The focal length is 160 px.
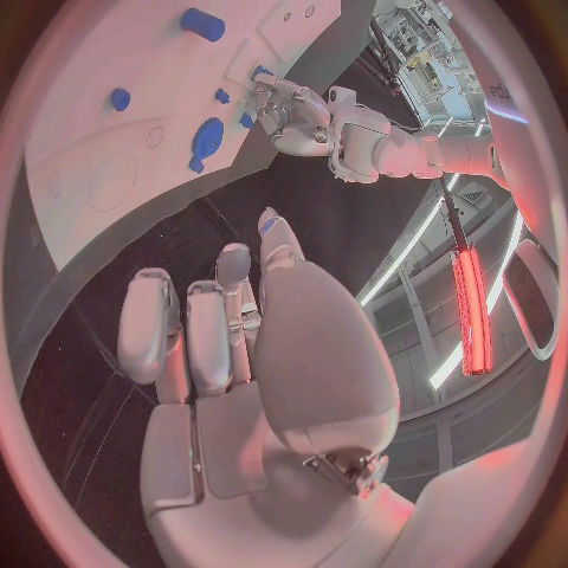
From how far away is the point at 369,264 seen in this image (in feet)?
4.17

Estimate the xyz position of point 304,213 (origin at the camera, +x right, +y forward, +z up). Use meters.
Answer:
(0.190, 1.112, 0.411)

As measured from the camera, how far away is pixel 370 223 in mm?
1133

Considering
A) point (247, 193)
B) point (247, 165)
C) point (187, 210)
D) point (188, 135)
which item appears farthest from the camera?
point (247, 193)

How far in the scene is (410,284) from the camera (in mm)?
2152

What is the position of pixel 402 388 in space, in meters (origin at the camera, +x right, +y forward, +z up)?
(2.044, 1.940, -1.383)

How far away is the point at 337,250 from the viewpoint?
123.0 cm

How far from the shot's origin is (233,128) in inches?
9.87

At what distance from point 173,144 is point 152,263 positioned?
0.58m

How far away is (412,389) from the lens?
1.79 m

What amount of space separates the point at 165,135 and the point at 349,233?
1.27 meters

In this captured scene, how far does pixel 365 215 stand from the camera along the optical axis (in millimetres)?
1113

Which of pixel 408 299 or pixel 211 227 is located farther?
pixel 408 299

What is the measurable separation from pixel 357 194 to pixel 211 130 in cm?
117.0

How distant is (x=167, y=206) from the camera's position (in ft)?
0.80

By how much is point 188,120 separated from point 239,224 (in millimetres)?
733

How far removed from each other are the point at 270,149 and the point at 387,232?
1149 mm

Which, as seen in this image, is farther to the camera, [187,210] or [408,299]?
[408,299]

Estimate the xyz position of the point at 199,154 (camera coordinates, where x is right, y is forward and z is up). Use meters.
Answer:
(-0.126, 0.204, 0.165)

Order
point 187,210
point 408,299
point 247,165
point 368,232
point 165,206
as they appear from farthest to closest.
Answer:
point 408,299
point 368,232
point 187,210
point 247,165
point 165,206

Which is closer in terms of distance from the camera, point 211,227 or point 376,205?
point 211,227

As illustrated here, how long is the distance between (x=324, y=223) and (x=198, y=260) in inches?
35.38

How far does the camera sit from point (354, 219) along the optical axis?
112.6cm
